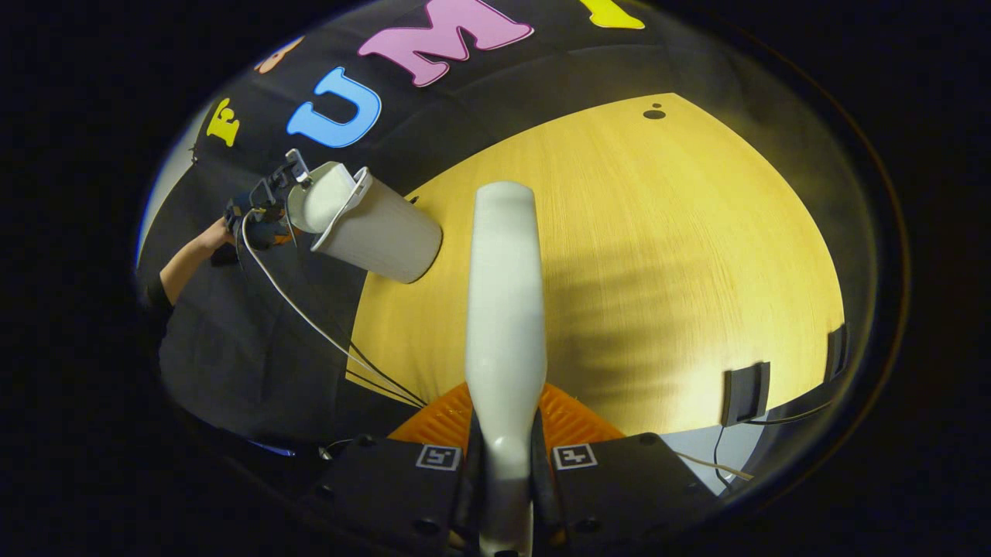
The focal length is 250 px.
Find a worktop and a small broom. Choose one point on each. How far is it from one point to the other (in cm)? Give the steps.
Worktop: pixel (619, 255), depth ≈ 29.8 cm
Small broom: pixel (503, 309), depth ≈ 10.9 cm
Gap in the image plane ≈ 16.9 cm
Depth gap = 29.8 - 10.9 = 18.9 cm
Total distance = √(gap in the image plane² + depth gap²) = √(16.9² + 18.9²) = 25.4 cm
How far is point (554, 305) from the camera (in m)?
0.332
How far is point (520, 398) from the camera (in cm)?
9.3
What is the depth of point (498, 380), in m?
0.096
